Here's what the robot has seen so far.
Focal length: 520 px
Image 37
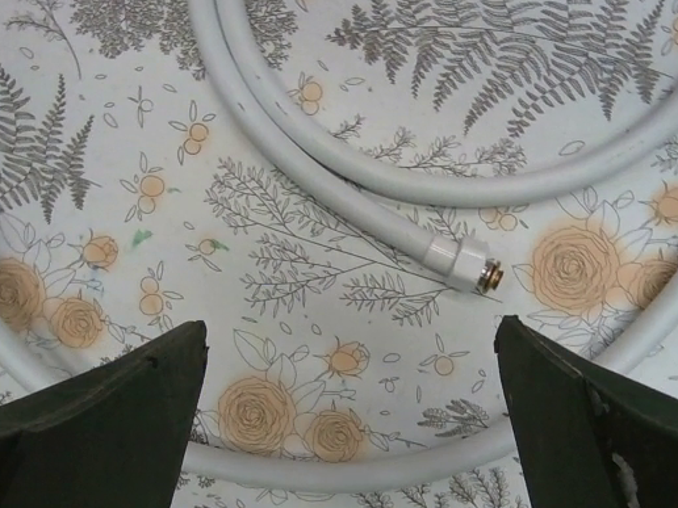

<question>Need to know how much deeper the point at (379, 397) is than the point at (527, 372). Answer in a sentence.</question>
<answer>Compared with the point at (527, 372), the point at (379, 397) is farther from the lens by 12.9 centimetres.</answer>
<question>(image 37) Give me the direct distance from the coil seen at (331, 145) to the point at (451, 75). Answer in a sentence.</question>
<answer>The distance of the coil seen at (331, 145) from the point at (451, 75) is about 6.7 centimetres.</answer>
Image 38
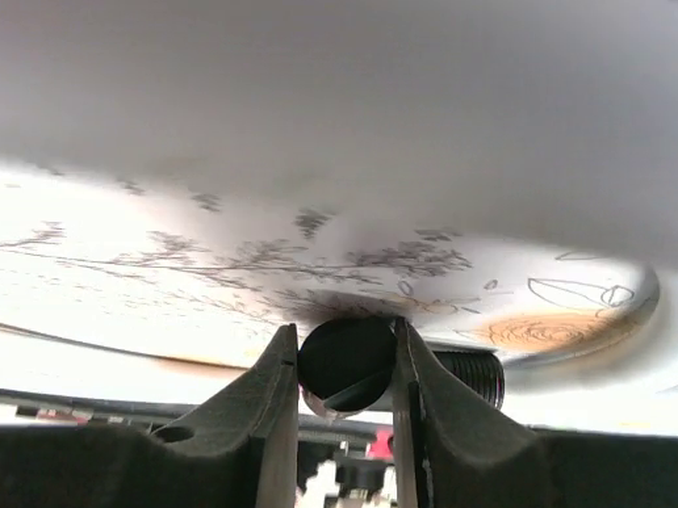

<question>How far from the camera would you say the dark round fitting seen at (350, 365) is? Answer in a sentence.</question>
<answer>The distance from the camera to the dark round fitting seen at (350, 365) comes out to 13.9 centimetres.</answer>
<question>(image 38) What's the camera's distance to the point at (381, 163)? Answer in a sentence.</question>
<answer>The point at (381, 163) appears at a camera distance of 7.0 centimetres.</answer>
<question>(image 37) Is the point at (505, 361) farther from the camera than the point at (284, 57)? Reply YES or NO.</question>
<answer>NO</answer>
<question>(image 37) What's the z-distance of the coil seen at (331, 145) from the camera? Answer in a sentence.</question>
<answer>The picture puts the coil seen at (331, 145) at a depth of 24.7 centimetres.</answer>
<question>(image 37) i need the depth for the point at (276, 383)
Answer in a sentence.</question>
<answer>The estimated depth of the point at (276, 383) from the camera is 25.8 centimetres.</answer>
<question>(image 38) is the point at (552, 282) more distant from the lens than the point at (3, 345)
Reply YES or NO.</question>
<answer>NO</answer>
